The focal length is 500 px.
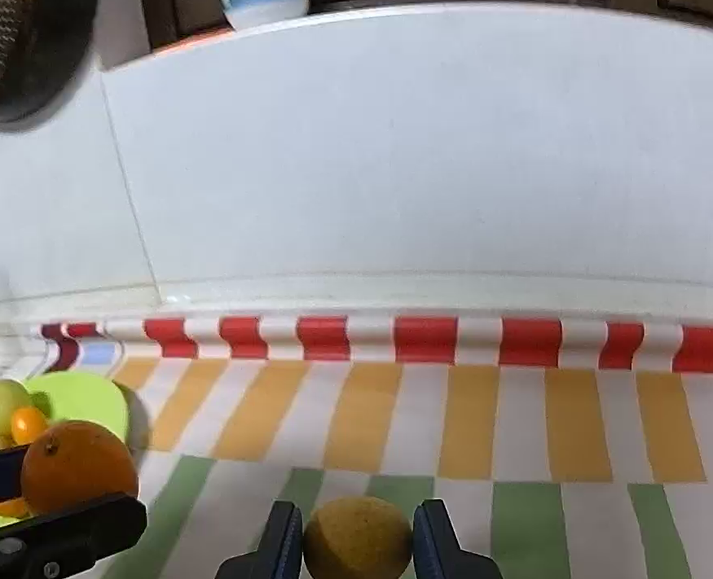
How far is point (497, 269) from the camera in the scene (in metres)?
0.345

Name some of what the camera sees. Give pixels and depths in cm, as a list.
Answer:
- orange (77, 467): 12.7 cm
- lime green plate (81, 393): 35.4 cm
- small yellow-brown fruit (354, 546): 10.7 cm

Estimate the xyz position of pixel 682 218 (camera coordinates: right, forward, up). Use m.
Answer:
(0.224, 0.295, 0.059)

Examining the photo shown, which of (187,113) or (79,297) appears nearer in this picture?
(187,113)

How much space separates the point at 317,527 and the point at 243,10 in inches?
12.84

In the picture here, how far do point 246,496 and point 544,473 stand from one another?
0.563ft

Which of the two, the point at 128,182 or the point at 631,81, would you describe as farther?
the point at 128,182

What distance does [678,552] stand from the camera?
19.0 centimetres

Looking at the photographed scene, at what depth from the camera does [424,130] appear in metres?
0.312

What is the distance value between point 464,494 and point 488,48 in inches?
10.37

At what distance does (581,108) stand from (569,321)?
0.144 m

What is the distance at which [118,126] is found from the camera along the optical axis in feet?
1.139

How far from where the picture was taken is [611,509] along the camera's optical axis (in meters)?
0.224

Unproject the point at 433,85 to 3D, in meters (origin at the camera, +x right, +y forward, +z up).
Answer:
(0.047, 0.298, 0.130)

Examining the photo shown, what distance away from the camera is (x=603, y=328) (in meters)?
0.316

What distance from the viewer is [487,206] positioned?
32.7 centimetres

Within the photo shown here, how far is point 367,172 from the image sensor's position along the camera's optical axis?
33.3cm

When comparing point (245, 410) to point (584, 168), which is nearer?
point (584, 168)
